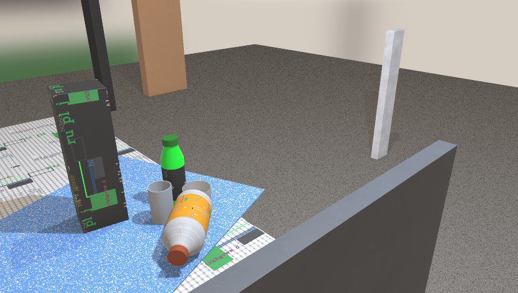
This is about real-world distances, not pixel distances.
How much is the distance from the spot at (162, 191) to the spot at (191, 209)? 7.9 cm
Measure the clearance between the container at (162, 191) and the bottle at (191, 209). 0.7 cm
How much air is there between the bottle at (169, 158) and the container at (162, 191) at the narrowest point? 2.1 cm
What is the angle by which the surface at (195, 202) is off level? 19°
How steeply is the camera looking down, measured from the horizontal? 24°
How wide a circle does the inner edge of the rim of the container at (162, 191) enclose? 4.1 cm
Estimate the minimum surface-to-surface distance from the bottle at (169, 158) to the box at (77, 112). 7.9 cm
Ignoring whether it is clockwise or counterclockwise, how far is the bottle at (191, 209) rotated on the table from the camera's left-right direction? 89°
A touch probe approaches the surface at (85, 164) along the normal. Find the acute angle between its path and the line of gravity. 90°
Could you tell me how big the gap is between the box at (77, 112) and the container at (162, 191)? 4.4 cm
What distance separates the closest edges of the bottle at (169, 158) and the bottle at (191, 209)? 4.9 cm
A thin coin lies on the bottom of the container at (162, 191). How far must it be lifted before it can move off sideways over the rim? 6.8 cm
